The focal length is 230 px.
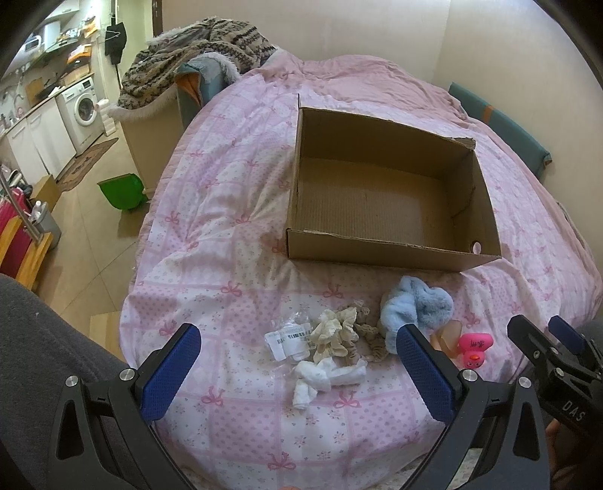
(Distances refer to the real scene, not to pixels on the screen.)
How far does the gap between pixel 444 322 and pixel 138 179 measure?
1.197m

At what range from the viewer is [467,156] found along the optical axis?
0.283m

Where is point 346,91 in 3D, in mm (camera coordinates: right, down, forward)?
(234, -807, 911)

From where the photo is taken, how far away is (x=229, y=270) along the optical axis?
0.280m

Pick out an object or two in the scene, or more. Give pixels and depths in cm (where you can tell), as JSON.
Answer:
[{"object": "box", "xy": [381, 249], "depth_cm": 23.6}, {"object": "green bin", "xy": [121, 190], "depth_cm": 85.1}, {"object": "knitted blanket", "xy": [196, 53]}, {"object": "washing machine", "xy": [83, 109]}, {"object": "quilt", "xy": [226, 211], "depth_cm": 34.2}]

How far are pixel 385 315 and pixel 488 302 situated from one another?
0.680 ft

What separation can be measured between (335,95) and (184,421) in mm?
1157

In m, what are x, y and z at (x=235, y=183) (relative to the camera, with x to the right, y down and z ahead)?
(-0.105, -0.121, 0.365)

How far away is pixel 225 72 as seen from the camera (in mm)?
522

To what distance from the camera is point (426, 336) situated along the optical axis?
225mm

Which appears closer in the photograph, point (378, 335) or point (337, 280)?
point (378, 335)

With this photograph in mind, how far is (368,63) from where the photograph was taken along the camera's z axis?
1.075 metres

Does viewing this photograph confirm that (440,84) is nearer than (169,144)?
No

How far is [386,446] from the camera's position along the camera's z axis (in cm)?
15.1

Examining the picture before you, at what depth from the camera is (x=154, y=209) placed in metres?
0.318

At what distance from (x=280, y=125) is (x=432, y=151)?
37.1cm

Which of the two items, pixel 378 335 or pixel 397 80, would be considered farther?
pixel 397 80

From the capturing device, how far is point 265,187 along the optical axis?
0.376 metres
